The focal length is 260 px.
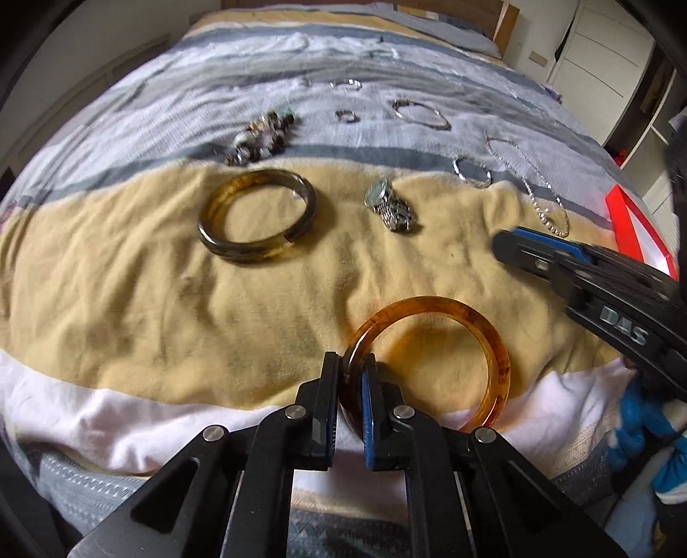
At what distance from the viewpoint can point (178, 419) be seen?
0.327 ft

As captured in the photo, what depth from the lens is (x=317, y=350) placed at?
11.9 centimetres

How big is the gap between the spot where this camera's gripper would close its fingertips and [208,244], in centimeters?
10.1

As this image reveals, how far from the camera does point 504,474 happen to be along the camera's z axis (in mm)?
52

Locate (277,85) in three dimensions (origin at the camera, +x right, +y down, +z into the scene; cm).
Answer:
(-9.4, -27.0, 25.7)

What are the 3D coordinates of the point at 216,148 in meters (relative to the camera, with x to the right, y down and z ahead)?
(-0.113, -0.123, 0.181)

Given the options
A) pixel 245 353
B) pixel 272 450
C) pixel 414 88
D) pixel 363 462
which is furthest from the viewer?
pixel 414 88

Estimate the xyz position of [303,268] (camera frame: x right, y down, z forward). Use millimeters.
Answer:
(-24, -12, 137)

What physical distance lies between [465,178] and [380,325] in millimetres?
164

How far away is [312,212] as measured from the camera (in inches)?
5.92

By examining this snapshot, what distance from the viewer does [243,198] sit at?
158mm

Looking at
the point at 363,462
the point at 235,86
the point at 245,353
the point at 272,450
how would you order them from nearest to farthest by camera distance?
1. the point at 272,450
2. the point at 363,462
3. the point at 245,353
4. the point at 235,86

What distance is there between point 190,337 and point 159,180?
0.453 ft

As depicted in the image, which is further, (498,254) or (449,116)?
(449,116)

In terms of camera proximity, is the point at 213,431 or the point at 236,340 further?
the point at 236,340

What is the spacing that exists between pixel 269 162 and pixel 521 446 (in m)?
0.244

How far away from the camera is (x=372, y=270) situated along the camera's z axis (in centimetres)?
14.0

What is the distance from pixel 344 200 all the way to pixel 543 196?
22.0 centimetres

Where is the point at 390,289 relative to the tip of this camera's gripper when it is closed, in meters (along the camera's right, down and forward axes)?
(0.021, -0.036, 0.003)

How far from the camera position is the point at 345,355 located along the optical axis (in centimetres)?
11.3

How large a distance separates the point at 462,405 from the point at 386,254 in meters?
0.091

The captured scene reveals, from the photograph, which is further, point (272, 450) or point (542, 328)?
point (542, 328)

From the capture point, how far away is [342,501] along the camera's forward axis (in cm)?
8.5

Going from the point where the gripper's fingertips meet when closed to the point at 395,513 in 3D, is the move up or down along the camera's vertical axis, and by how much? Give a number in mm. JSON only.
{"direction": "down", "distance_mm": 60}

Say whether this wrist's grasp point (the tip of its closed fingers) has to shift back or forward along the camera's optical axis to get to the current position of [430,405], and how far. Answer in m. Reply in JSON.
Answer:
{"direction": "back", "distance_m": 0.018}

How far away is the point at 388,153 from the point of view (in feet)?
0.649

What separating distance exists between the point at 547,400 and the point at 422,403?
8.2 cm
